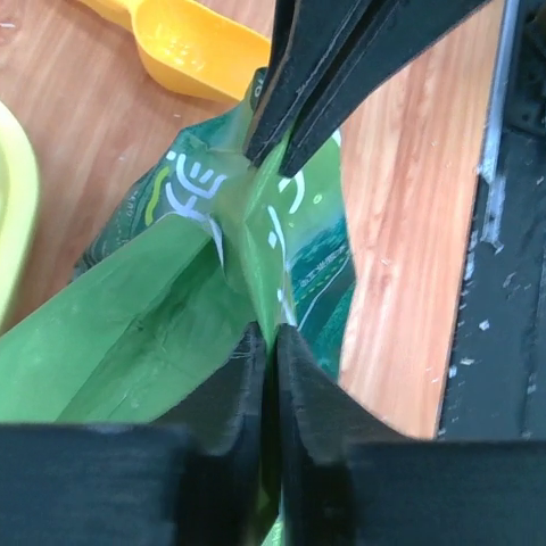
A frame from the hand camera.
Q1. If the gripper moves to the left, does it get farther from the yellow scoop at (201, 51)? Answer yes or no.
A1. no

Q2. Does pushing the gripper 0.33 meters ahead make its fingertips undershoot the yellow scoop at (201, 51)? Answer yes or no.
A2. no

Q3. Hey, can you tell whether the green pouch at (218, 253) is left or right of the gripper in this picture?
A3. left

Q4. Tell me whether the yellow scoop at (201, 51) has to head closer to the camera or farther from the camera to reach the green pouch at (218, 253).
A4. closer

